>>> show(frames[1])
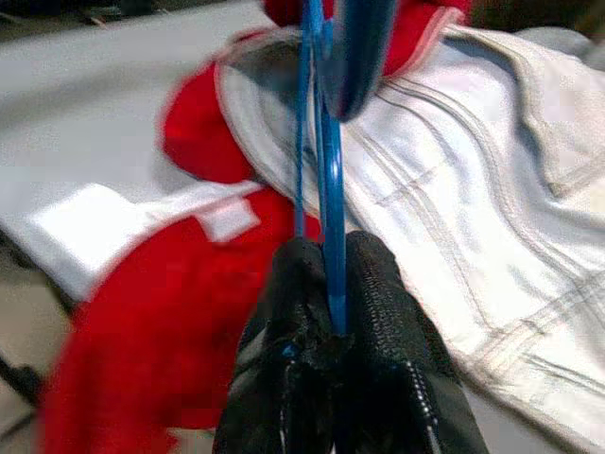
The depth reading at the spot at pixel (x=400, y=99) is 24 cm.
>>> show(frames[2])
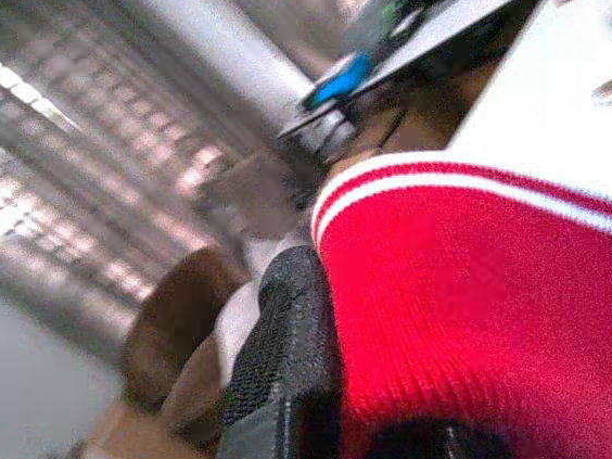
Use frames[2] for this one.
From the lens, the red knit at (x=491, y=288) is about 7 cm away.
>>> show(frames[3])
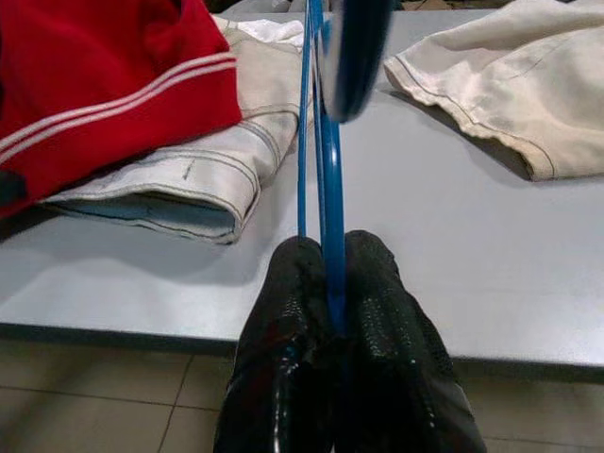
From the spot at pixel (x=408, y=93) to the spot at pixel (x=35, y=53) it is 30 cm.
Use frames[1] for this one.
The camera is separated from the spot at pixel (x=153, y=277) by 19 cm.
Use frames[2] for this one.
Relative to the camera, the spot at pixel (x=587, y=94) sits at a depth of 58 cm.
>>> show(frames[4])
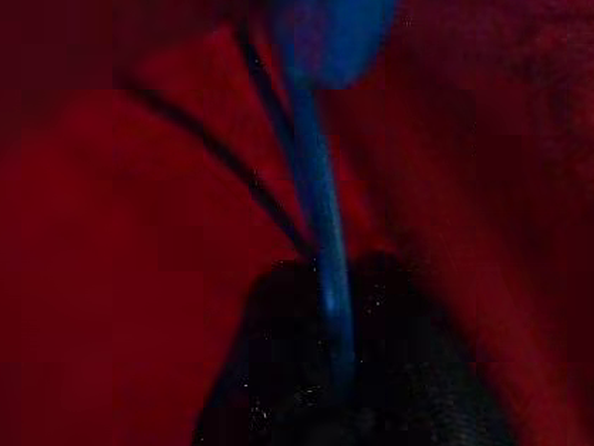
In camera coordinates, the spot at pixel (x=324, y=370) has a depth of 7 cm.
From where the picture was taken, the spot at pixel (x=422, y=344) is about 7 cm away.
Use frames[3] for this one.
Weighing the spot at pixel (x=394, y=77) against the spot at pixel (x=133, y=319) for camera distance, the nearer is the spot at pixel (x=133, y=319).
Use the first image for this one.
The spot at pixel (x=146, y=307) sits 18 cm from the camera.
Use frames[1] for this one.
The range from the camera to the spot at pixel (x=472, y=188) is 20 cm.
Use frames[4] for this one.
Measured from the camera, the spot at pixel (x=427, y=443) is 6 cm away.
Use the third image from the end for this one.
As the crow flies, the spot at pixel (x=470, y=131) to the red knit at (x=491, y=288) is 76 cm.
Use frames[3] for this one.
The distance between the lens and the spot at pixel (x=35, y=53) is 23 cm.
